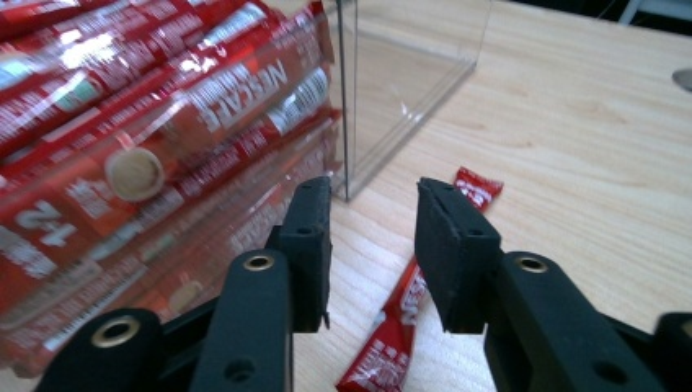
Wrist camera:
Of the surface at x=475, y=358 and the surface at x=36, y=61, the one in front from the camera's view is the surface at x=36, y=61.
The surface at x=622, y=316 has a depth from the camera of 156 mm.
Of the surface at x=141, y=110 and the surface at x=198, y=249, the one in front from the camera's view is the surface at x=141, y=110.
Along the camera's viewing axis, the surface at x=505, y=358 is 68 mm out.
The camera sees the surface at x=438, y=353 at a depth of 147 mm.
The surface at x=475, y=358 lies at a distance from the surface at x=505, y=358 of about 89 mm.
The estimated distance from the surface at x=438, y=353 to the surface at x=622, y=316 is 86 mm.
